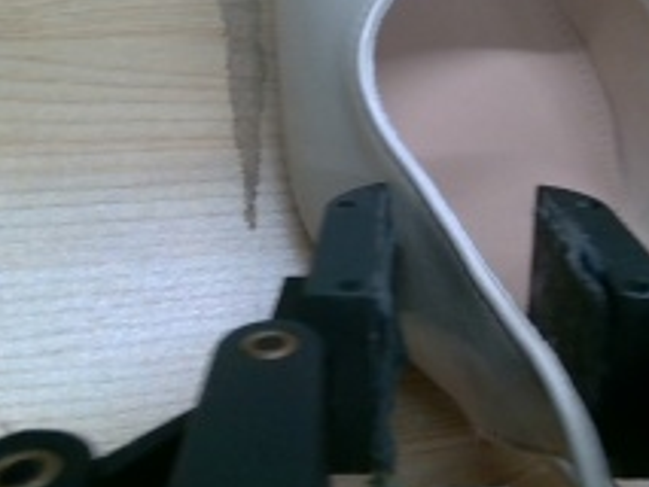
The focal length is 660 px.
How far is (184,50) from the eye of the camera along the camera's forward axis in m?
0.144

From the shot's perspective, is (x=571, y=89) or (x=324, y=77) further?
(x=571, y=89)

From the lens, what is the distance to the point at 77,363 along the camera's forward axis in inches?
4.83

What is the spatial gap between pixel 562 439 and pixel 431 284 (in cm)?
2.8

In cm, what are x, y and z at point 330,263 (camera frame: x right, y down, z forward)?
(0.1, 0.2, 8.1)

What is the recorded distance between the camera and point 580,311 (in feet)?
0.268

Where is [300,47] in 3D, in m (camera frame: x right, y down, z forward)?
(-0.004, -0.033, 0.112)

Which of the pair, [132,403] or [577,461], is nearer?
[577,461]

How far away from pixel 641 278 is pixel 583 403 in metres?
0.018

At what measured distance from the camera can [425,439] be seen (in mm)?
127

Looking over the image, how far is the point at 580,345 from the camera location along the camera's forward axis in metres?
0.082

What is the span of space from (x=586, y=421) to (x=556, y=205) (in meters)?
0.034

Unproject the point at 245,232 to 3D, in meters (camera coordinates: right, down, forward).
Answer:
(-0.015, -0.002, 0.134)

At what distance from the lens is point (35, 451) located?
2.54 inches

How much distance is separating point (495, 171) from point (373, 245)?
6.7 cm

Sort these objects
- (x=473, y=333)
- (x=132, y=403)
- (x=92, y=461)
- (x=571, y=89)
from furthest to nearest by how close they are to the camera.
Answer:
(x=571, y=89) → (x=132, y=403) → (x=473, y=333) → (x=92, y=461)

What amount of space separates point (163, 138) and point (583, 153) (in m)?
0.093

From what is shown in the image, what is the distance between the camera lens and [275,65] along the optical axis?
0.147 meters

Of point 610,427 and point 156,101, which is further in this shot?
point 156,101

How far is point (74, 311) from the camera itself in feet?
0.411

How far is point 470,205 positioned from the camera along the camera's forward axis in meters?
0.137

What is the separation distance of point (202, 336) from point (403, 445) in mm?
44

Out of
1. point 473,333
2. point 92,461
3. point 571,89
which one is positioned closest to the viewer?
point 92,461
